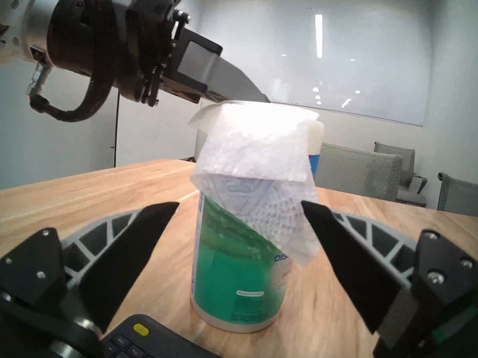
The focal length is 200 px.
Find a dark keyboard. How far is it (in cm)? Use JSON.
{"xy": [136, 337], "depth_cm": 13.4}
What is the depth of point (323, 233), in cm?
8.8
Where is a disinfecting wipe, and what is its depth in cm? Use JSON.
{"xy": [251, 157], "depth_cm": 12.7}
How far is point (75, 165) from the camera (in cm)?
156.1
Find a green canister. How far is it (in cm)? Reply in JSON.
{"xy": [234, 267], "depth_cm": 15.9}
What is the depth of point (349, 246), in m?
0.071
